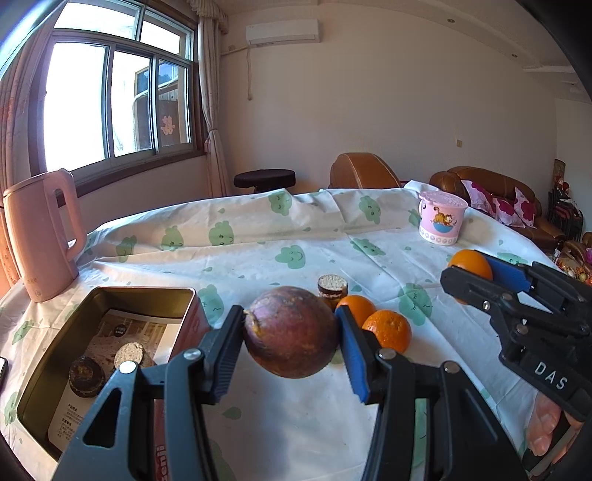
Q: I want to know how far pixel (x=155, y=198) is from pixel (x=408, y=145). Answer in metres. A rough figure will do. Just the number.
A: 2.6
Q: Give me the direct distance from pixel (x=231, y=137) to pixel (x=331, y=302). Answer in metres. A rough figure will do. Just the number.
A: 2.5
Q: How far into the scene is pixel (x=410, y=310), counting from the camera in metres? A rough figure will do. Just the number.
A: 0.2
